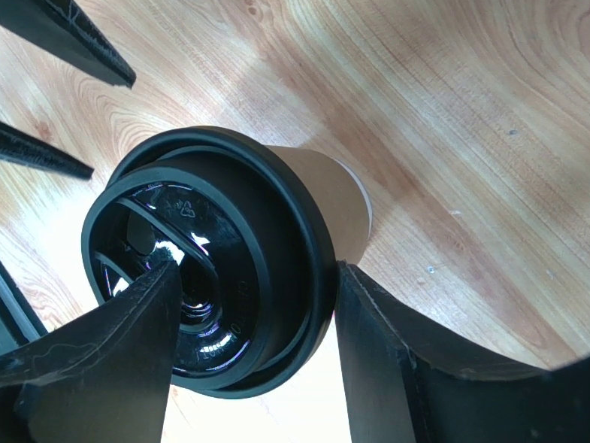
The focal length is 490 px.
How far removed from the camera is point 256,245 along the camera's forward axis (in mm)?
129

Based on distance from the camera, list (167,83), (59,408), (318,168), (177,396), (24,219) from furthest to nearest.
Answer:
(24,219) > (177,396) > (167,83) > (318,168) > (59,408)

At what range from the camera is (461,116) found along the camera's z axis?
0.199 m

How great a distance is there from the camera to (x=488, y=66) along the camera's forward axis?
19.1 cm

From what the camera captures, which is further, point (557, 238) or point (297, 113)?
point (297, 113)

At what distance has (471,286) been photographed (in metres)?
0.211

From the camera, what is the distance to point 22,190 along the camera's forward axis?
1.061 ft

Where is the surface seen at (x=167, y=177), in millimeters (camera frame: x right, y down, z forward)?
(-36, -12, 136)

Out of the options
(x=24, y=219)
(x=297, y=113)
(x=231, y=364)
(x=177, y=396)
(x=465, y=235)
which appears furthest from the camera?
(x=24, y=219)

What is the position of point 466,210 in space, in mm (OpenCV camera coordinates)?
(70, -5, 205)

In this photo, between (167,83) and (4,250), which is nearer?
(167,83)

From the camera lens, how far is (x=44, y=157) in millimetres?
136

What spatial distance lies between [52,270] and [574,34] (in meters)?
0.322

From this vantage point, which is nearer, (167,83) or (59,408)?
(59,408)

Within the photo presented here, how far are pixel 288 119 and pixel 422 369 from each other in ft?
0.574

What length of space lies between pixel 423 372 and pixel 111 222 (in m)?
0.111

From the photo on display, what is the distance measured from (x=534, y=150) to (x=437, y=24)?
6.2 cm

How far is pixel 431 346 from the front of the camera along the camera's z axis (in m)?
0.085

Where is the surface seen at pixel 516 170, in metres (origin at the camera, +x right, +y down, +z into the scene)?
(0.086, -0.020, 0.195)

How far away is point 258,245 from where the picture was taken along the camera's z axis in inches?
5.08

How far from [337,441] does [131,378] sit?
0.191 meters

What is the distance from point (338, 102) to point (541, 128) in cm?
8.1

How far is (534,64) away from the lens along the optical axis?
185 millimetres
